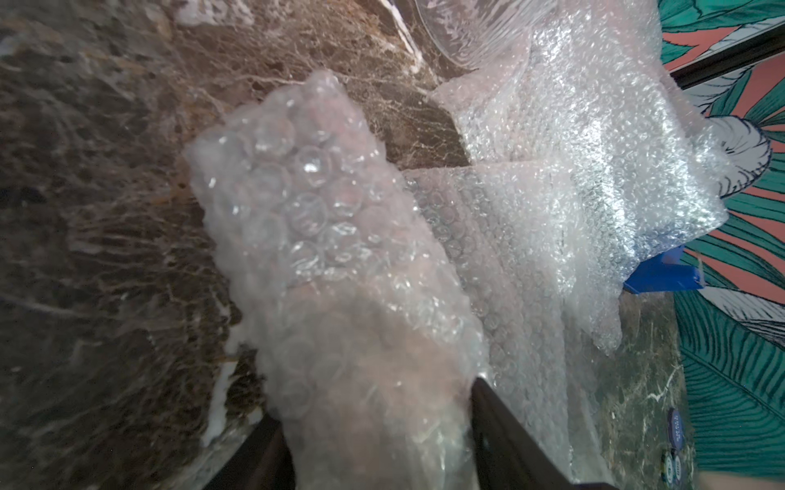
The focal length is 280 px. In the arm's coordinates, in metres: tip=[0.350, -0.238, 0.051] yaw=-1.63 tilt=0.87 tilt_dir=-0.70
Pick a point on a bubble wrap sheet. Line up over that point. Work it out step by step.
Bubble wrap sheet: at (579, 104)
Spot straight below the gripper: (385, 393)
Offset right in the picture ≈ 0.233 m
Offset up in the picture ≈ 0.198 m
Picture right, in the arm's axes = (cos(yaw), sin(yaw)) = (cos(-1.63), sin(-1.63)) = (-0.059, -0.998)
Picture up, in the arm's axes = (-sin(yaw), cos(yaw)) = (0.998, -0.059)
Move = offset right * picture right + offset up * picture up = 0.233 * (-0.059, -0.998) + 0.198 * (0.998, -0.059) = (0.184, -0.244) m
Goal = tip + move = (0.350, -0.238) + (0.184, -0.244) = (0.534, -0.482) m
Distance to move = sqrt(0.184^2 + (-0.244)^2) = 0.306 m
Lined up before the move (within 0.02 m)? 0.306 >= 0.02, so no
